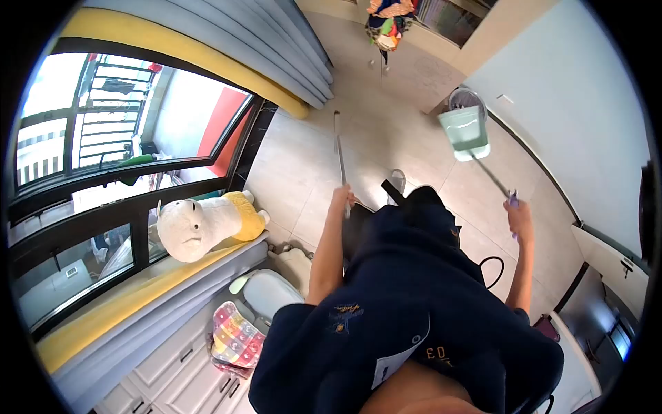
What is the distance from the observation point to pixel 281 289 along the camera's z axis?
1.203 meters

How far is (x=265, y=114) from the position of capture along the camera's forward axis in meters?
1.487

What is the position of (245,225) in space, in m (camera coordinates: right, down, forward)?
(-0.559, 0.074, 1.308)

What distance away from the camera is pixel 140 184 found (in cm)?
169.5

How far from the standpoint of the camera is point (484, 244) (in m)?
1.291

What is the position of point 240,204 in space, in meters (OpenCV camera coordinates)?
(-0.590, -0.065, 1.287)

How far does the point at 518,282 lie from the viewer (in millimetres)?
304

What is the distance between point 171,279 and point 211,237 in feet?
1.060

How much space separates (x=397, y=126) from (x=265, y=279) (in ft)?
4.188

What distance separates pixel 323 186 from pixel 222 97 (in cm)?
123.9

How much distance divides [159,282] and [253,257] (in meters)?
0.771

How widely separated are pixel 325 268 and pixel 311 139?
121.5 centimetres

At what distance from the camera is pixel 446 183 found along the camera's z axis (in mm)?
1264

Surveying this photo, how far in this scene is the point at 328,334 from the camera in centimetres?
25.2

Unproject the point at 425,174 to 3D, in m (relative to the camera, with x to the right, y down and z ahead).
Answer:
(0.618, -0.264, 1.285)

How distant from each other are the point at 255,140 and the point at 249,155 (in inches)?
5.12

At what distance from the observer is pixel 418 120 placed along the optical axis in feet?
3.875

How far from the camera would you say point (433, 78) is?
707 mm
